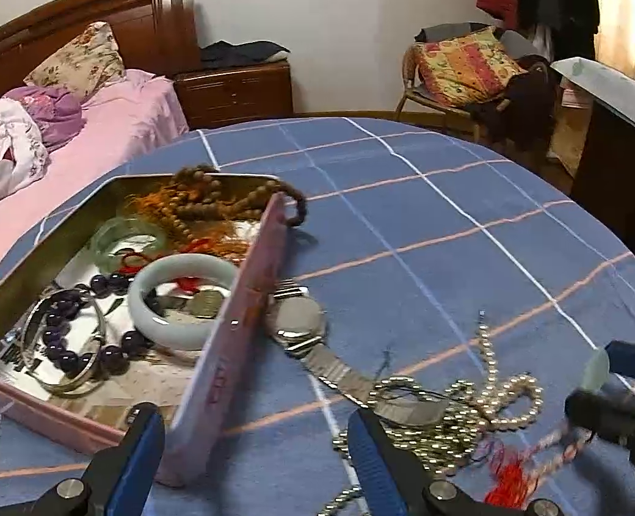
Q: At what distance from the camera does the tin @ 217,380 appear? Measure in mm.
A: 150 mm
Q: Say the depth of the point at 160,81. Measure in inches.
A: 58.9 in
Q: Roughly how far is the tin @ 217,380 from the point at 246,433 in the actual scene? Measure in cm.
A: 3.3 cm
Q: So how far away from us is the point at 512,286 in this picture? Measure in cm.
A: 24.5 cm
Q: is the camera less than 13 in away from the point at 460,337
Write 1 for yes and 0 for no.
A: 1
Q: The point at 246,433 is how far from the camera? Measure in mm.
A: 160 mm
